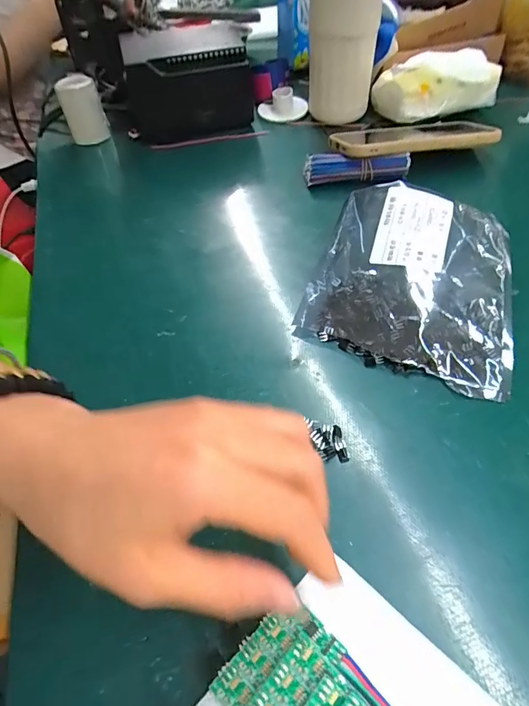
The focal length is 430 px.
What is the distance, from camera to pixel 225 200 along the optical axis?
0.446 m

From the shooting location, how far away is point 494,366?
0.280 metres

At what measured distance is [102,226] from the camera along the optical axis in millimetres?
433

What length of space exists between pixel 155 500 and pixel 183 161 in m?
0.475

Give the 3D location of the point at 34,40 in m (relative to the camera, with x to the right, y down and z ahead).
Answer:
(-0.479, -0.650, 0.889)

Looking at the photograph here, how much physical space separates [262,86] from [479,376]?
0.476 m

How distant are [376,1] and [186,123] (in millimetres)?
246

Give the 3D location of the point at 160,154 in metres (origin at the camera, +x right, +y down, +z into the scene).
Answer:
(-0.128, -0.245, 0.527)

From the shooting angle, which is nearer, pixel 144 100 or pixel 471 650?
pixel 471 650

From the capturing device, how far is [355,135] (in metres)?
0.505

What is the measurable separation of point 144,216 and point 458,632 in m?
0.423

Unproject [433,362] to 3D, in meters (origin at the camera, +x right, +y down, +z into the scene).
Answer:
(0.111, 0.006, 0.281)

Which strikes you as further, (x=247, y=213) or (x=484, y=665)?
(x=247, y=213)

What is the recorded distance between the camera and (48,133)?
0.579 m

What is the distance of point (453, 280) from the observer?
332 mm

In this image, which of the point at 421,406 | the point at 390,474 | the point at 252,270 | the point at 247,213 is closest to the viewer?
the point at 390,474

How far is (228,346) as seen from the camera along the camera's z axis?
0.321 meters

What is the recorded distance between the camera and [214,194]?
45.9 cm

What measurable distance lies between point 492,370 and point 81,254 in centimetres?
36.2

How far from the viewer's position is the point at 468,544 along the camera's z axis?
21.4cm

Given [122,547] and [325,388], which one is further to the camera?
[325,388]

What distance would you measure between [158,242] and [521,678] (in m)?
0.386

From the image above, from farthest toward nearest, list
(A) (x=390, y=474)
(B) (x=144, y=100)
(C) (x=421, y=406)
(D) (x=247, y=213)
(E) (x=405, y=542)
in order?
(B) (x=144, y=100)
(D) (x=247, y=213)
(C) (x=421, y=406)
(A) (x=390, y=474)
(E) (x=405, y=542)
